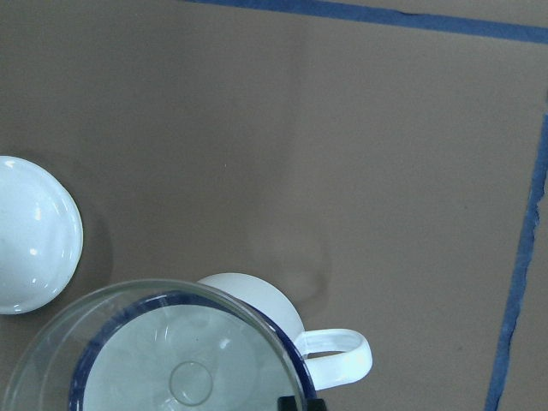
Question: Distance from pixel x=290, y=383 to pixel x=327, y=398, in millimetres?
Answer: That's roughly 114mm.

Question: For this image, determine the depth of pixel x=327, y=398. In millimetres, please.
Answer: Roughly 262mm from the viewpoint.

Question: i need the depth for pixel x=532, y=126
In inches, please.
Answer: About 9.5in.

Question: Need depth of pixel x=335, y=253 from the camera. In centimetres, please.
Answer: I'd estimate 25.6cm.

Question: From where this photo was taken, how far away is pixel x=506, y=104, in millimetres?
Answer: Maybe 242mm.

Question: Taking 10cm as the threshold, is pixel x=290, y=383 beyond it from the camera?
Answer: Yes

